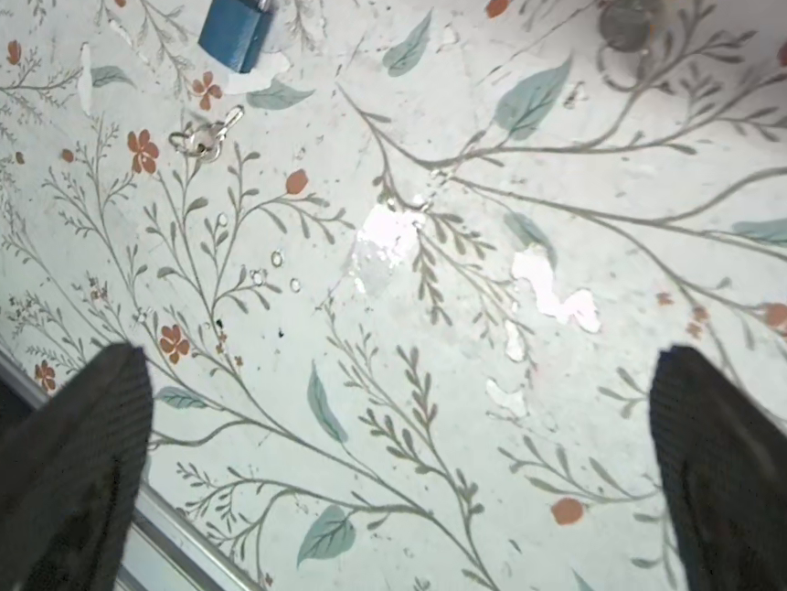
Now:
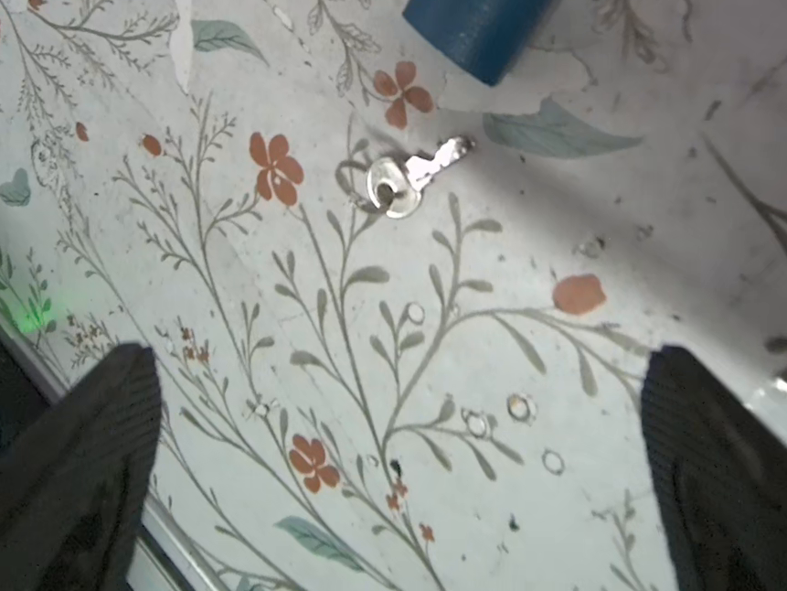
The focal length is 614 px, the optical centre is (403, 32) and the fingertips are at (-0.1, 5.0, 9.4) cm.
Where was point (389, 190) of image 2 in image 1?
[204, 148]
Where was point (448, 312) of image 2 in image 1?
[239, 213]
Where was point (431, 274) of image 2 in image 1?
[229, 192]
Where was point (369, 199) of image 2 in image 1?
[194, 155]
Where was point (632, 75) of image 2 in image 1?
[307, 59]
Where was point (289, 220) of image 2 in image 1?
[152, 183]
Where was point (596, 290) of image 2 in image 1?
[304, 177]
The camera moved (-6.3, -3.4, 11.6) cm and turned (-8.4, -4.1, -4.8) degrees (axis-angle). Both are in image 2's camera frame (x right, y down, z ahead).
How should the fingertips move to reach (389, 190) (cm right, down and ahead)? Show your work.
Match in image 1: (204, 148)
Lens distortion: small
With the camera's turn undone = (204, 148) rotated by (8.4, 4.1, 4.8) degrees = (249, 41)
Disparity in y = 41 - 190 = -149 px
Pixels from centre = 41 - 32 = 9 px
Depth = (focal length * move down - pixels from centre * move ahead) / disparity = (614 * (-3.4) - 9 * 11.6) / (-149) = (-2087.6 - 104.4) / (-149) = -2192 / (-149) = 14.7 cm
Right of the camera ≈ -0.3 cm
Down from the camera ≈ 3.6 cm
Offset = (right, down, depth) - fingertips = (-0.3, 3.6, 14.7) - (-0.1, 5.0, 9.4) = (-0.2, -1.4, 5.3) cm
Between the fingers? no
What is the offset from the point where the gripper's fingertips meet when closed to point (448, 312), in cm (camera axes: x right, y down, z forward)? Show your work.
Match in image 1: (239, 213)
Lens distortion: small
With the camera's turn undone = (239, 213) rotated by (8.4, 4.1, 4.8) degrees = (279, 105)
Disparity in y = 105 - 312 = -207 px
Pixels from centre = 105 - 32 = 73 px
Depth = (focal length * move down - pixels from centre * move ahead) / disparity = (614 * (-3.4) - 73 * 11.6) / (-207) = (-2087.6 - 846.8) / (-207) = -2934.4 / (-207) = 14.2 cm
Right of the camera ≈ 1.0 cm
Down from the camera ≈ 6.1 cm
Offset = (right, down, depth) - fingertips = (1.0, 6.1, 14.2) - (-0.1, 5.0, 9.4) = (1.1, 1.1, 4.8) cm
Between the fingers? no
